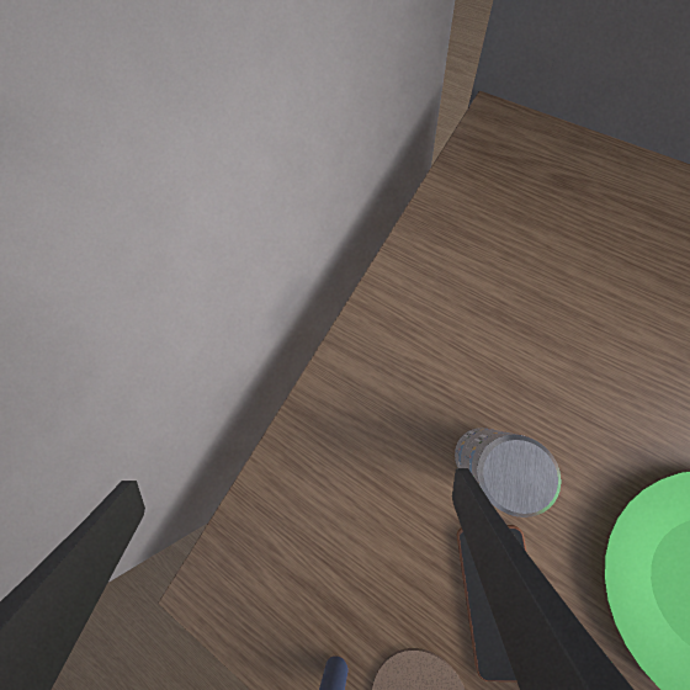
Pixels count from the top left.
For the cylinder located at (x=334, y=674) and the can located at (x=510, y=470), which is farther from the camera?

The cylinder

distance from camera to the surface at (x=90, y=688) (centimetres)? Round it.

123 centimetres

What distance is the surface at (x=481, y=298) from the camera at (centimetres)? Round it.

43 centimetres

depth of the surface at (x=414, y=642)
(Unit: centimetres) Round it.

37 centimetres

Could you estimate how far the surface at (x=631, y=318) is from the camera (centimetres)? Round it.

40 centimetres

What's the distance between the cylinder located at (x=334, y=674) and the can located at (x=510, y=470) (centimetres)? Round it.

29 centimetres

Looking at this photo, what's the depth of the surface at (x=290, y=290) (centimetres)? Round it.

44 centimetres

